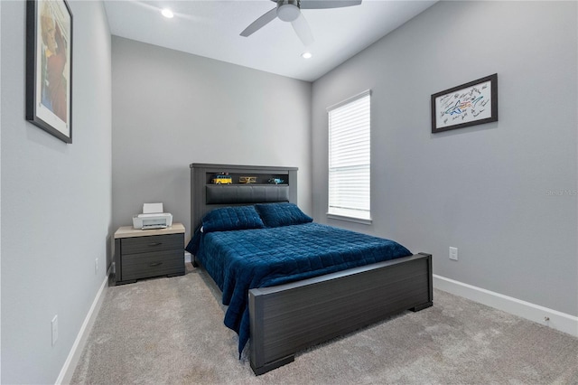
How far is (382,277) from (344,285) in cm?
38

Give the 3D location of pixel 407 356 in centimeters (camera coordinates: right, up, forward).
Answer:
(74, -102, 165)

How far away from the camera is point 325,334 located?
176 centimetres

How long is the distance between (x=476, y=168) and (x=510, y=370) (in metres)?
1.60

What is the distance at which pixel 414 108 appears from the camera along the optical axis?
2.99m

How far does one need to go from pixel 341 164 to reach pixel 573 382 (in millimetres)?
3109

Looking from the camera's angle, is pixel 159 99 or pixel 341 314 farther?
pixel 159 99

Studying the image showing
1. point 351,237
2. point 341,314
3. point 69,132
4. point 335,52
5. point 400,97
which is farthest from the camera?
point 335,52

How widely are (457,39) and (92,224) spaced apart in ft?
12.1

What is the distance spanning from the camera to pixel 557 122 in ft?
6.43

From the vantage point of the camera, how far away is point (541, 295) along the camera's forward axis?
2.06 metres

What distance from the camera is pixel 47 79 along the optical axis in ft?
3.99

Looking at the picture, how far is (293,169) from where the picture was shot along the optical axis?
4352mm

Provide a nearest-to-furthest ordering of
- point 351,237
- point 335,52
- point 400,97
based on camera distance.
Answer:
point 351,237
point 400,97
point 335,52

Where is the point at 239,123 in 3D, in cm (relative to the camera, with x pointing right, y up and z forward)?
(-76, 106, 407)

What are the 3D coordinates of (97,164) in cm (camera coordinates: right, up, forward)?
(-175, 26, 243)

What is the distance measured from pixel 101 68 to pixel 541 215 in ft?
13.4

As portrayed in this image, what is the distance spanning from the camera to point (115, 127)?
3.29 m

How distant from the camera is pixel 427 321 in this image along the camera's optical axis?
81.4 inches

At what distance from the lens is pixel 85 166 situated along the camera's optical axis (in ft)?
6.44

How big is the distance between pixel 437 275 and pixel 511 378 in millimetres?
1364

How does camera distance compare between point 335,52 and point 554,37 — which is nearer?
point 554,37

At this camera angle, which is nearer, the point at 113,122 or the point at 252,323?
the point at 252,323
